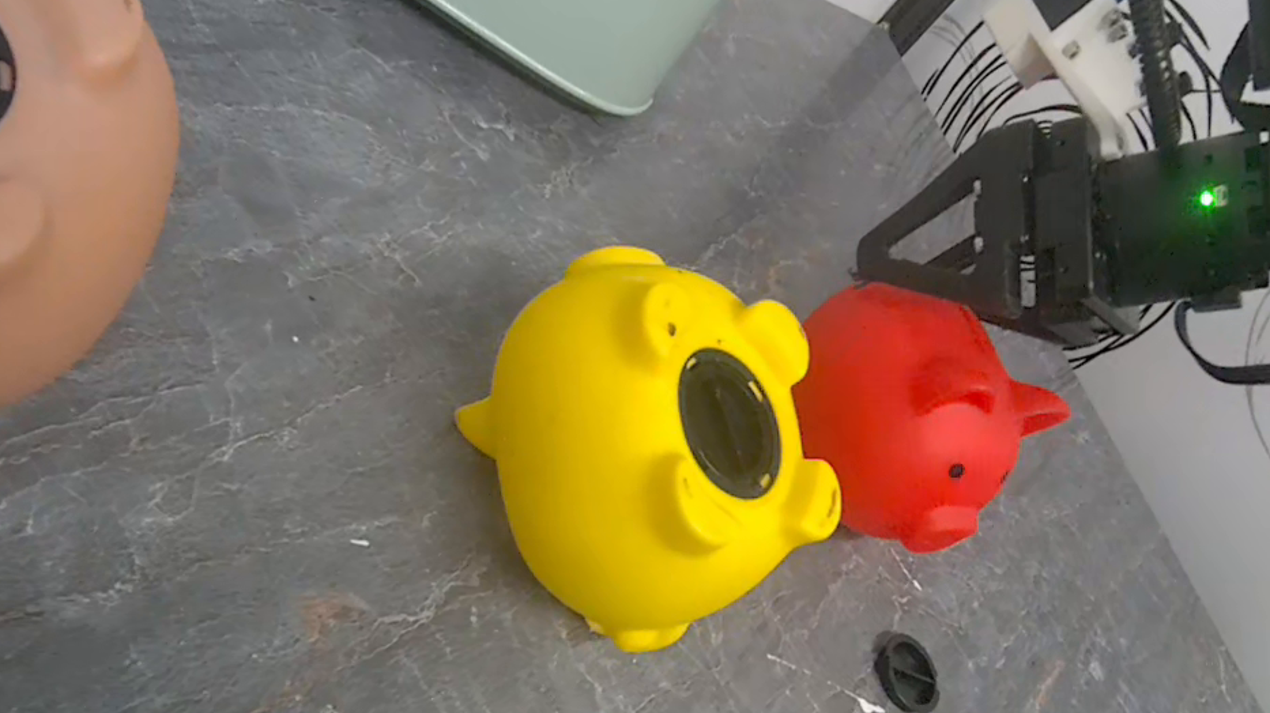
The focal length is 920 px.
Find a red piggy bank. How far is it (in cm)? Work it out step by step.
Position in the image: (916, 414)
Edges: (806, 320), (992, 498)
Size in pixels = sqrt((992 - 806)^2 + (498 - 320)^2) = 257 px
Physical size: about 11.1 cm
Depth = focal length * physical size / size in pixels = 920 * 11.1 / 257 = 39.7 cm
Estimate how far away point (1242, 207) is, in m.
0.330
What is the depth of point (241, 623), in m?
0.256
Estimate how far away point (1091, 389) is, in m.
0.797
